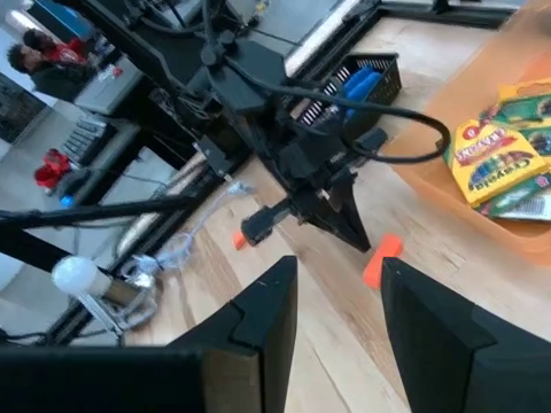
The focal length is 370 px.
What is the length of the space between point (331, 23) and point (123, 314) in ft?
2.314

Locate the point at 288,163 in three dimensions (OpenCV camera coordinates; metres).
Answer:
(0.013, -0.041, 0.356)

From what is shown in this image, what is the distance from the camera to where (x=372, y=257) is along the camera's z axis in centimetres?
41.4

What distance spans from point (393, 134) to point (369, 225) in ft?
0.461

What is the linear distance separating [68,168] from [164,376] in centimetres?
134.0

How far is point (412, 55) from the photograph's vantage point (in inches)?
22.18

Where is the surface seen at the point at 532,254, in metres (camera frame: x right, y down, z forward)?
(0.218, 0.040, 0.298)

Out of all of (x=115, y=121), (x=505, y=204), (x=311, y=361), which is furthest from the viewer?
(x=115, y=121)

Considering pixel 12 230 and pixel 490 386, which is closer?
pixel 490 386

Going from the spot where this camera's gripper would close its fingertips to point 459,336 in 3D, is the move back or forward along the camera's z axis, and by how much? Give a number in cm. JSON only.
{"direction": "back", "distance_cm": 4.9}

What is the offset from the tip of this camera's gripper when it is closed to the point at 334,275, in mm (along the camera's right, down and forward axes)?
(51, 63, 327)

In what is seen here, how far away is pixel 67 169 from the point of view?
3.960ft

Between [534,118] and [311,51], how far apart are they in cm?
53.6

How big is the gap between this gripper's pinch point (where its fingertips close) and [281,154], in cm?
26.0

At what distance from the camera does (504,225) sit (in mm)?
328

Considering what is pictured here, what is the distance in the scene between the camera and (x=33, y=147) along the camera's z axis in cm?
518.6

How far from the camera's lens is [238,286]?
533mm

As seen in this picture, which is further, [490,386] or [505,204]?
[505,204]

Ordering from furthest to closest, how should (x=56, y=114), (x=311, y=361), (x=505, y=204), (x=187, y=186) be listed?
(x=56, y=114), (x=187, y=186), (x=311, y=361), (x=505, y=204)

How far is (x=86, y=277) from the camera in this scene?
0.582 meters

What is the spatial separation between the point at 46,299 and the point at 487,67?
145.48 inches

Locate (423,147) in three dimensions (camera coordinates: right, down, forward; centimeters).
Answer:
(16.1, -6.5, 39.5)

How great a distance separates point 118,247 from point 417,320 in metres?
0.833

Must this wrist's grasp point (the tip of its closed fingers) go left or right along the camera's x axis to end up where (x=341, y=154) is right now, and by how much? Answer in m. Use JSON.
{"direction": "right", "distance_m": 0.050}

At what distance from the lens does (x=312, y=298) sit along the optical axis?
43.6 centimetres

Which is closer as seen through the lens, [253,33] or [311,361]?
[311,361]

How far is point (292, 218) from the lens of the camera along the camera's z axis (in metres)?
0.539
